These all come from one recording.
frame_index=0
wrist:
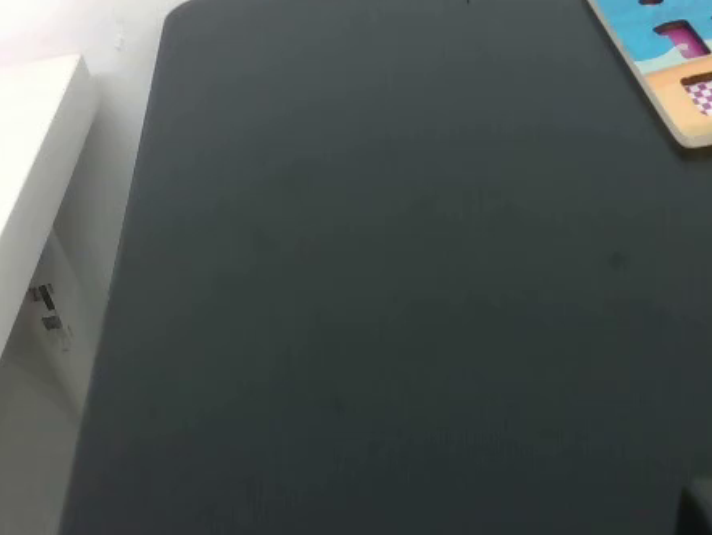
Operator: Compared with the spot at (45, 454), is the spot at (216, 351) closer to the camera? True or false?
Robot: true
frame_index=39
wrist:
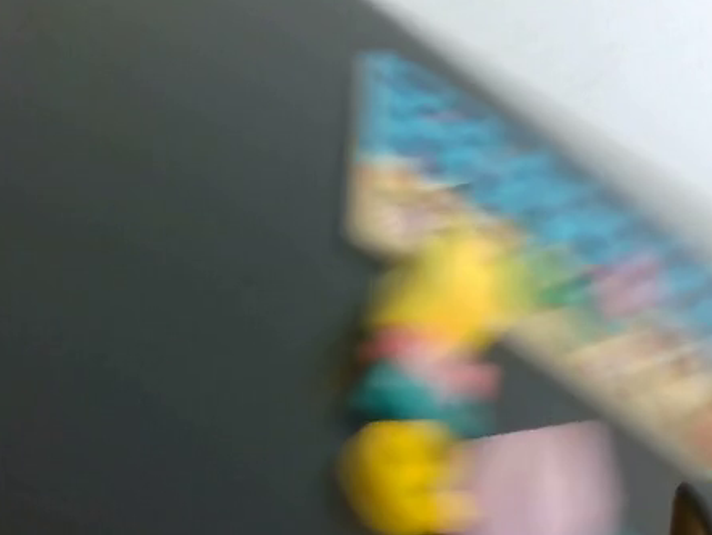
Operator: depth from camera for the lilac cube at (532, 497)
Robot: approximately 326mm
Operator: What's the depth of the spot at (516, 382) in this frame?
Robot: approximately 419mm
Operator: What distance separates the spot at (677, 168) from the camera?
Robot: approximately 717mm
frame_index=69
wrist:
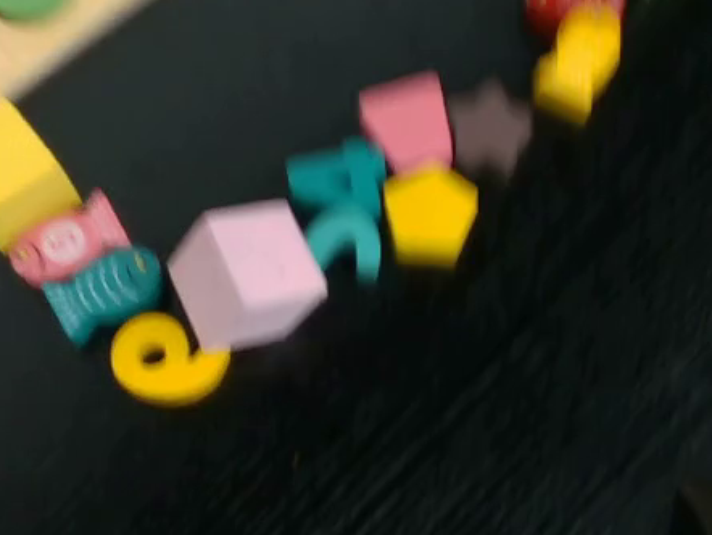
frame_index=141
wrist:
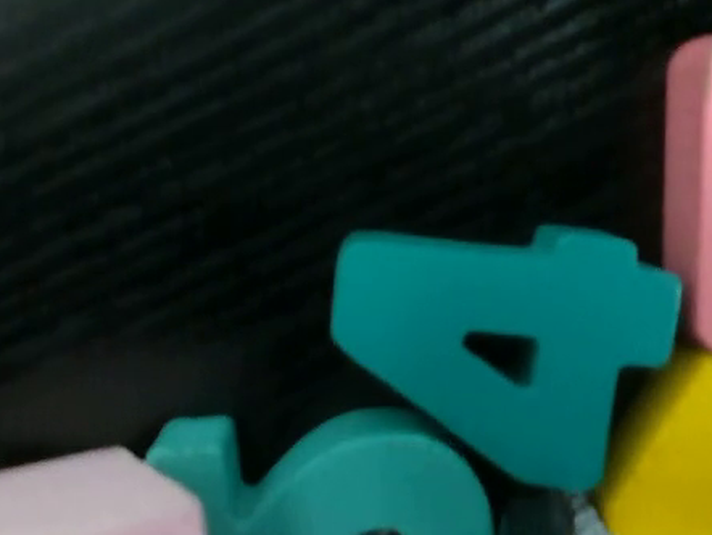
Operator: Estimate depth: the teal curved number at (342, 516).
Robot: approximately 107mm
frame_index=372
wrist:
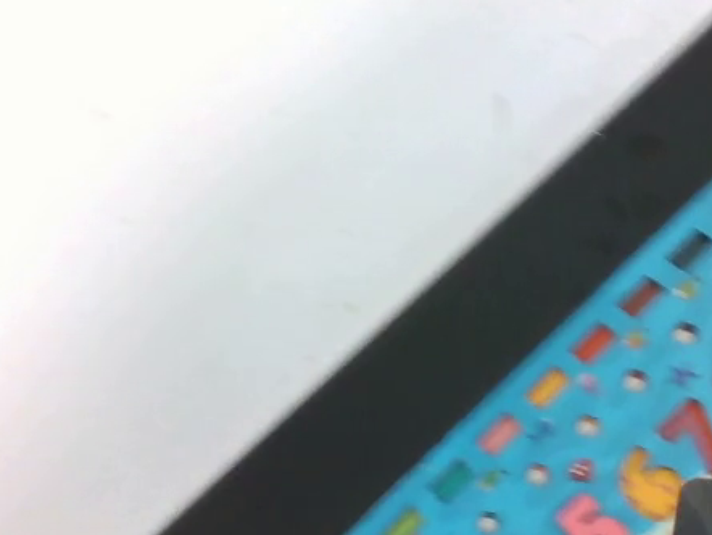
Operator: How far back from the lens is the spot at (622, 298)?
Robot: approximately 564mm
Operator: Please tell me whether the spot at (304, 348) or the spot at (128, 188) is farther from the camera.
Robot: the spot at (304, 348)
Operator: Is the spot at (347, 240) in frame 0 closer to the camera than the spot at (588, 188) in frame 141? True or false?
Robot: false
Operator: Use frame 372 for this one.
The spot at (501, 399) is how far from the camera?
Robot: approximately 574mm
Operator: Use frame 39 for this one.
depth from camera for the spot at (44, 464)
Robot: approximately 250mm
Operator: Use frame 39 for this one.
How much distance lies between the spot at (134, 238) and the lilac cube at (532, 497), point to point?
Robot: approximately 161mm
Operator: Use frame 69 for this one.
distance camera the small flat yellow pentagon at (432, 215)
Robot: approximately 357mm
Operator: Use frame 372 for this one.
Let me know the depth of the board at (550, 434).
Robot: approximately 550mm
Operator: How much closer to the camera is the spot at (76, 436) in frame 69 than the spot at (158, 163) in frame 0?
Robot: 129mm
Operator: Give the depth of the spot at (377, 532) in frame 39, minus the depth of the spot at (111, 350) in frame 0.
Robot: -58mm
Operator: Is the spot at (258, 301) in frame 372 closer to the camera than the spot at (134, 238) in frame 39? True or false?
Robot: false
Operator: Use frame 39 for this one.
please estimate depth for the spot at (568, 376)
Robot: approximately 451mm
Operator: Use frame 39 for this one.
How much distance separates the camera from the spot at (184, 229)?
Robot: approximately 357mm
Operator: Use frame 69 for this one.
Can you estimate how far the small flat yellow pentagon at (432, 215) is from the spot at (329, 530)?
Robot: approximately 118mm
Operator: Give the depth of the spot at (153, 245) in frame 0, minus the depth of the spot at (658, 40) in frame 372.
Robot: -193mm
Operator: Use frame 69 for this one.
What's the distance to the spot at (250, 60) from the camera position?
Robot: approximately 401mm
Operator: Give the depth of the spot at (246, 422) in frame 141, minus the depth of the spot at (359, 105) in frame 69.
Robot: -280mm
